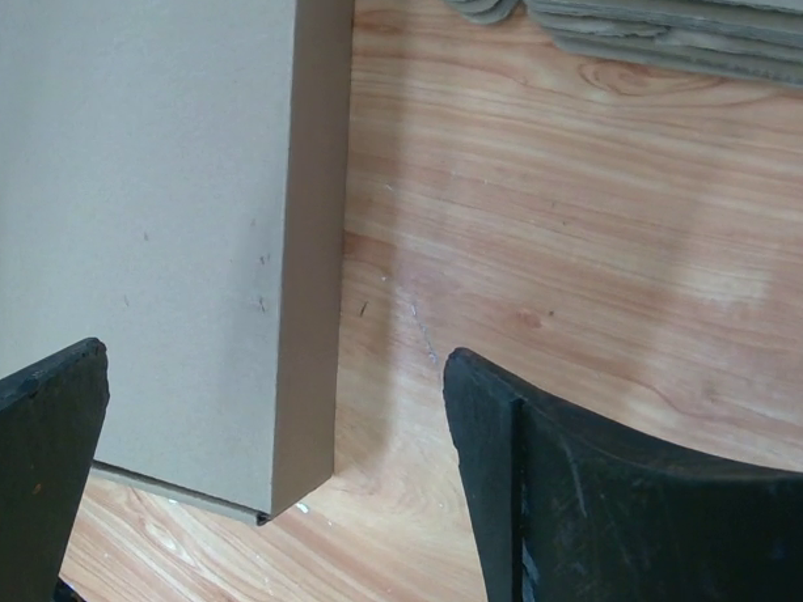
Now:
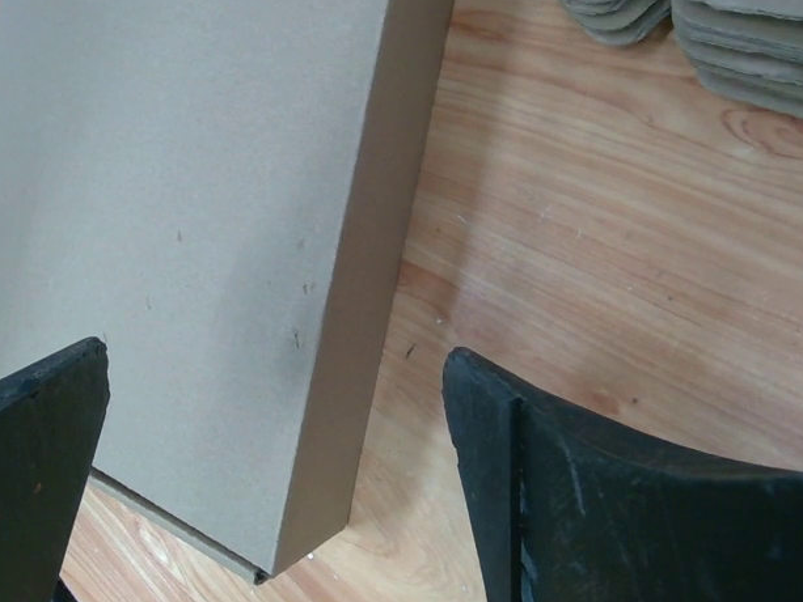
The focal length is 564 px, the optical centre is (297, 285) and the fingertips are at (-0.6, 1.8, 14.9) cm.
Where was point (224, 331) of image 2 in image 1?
[198, 311]
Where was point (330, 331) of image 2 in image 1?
[290, 294]
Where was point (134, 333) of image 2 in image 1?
[116, 329]
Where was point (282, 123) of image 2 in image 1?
[222, 124]
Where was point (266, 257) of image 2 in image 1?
[225, 240]
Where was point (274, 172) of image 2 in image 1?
[221, 166]
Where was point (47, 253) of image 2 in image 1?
[24, 275]
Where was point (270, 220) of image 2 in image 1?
[224, 207]
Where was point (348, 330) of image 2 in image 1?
[305, 293]
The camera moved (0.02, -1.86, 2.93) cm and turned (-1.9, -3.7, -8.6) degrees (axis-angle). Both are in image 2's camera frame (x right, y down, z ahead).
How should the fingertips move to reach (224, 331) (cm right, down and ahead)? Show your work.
In image 1: (198, 311)
Lens distortion: small
Without the rotation = (198, 311) rotated by (1.9, 3.7, 8.6) degrees = (234, 280)
Disparity in y = 280 − 331 = -51 px
Pixels from centre = 280 − 285 = -5 px
Depth = (focal length × move down − pixels from centre × move ahead) / disparity = (564 × (-1.86) − (-5) × 2.93) / (-51) = (-1049.04 − (-14.65)) / (-51) = -1034.39 / (-51) = 20.3 cm
Right of the camera = (x − centre x) × depth / focal length = (224 − 297) × 20.3 / 564 = -2.6 cm
Down from the camera = (y − centre y) × depth / focal length = (331 − 285) × 20.3 / 564 = 1.7 cm
From the fingertips = (right, down, depth) − fingertips = (-2.6, 1.7, 20.3) − (-0.6, 1.8, 14.9) = (-2.0, -0.1, 5.4) cm
Is that point where the fingertips would close? no
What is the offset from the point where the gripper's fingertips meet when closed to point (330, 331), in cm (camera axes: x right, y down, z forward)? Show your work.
In image 1: (290, 294)
Lens distortion: small
Without the rotation = (290, 294) rotated by (1.9, 3.7, 8.6) degrees = (326, 277)
Disparity in y = 277 − 331 = -54 px
Pixels from centre = 277 − 285 = -8 px
Depth = (focal length × move down − pixels from centre × move ahead) / disparity = (564 × (-1.86) − (-8) × 2.93) / (-54) = (-1049.04 − (-23.44)) / (-54) = -1025.6 / (-54) = 19.0 cm
Right of the camera = (x − centre x) × depth / focal length = (330 − 297) × 19.0 / 564 = 1.1 cm
Down from the camera = (y − centre y) × depth / focal length = (331 − 285) × 19.0 / 564 = 1.5 cm
From the fingertips = (right, down, depth) − fingertips = (1.1, 1.5, 19.0) − (-0.6, 1.8, 14.9) = (1.7, -0.3, 4.1) cm
Is that point where the fingertips would close? no
